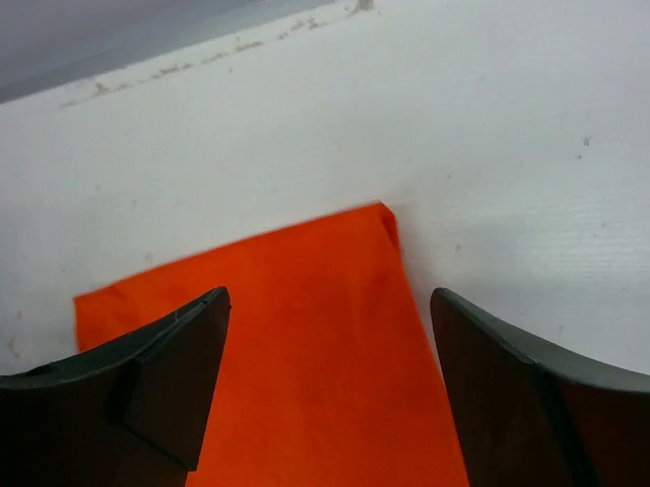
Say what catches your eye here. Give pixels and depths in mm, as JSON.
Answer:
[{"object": "orange t-shirt", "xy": [275, 346], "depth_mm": 265}]

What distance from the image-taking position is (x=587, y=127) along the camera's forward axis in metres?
0.21

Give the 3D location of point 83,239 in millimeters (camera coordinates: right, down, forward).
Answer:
(-218, -9, 346)

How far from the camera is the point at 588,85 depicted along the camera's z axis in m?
0.21

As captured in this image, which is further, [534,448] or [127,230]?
[127,230]

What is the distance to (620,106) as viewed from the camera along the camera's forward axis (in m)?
0.21

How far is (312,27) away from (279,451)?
0.29 m

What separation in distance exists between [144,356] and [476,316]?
85 millimetres

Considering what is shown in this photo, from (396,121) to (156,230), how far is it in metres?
0.20

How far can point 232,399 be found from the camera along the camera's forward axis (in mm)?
273

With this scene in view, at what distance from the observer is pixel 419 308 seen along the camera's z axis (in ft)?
0.80

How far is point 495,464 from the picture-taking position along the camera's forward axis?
0.303ft

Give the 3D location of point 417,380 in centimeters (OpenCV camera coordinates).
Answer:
(5.0, 7.8, 23.6)

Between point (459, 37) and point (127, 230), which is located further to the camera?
point (127, 230)

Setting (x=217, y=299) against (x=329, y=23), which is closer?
(x=217, y=299)

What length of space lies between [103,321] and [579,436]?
1.157ft

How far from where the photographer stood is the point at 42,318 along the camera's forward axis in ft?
1.19

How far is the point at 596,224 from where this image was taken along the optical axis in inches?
8.34
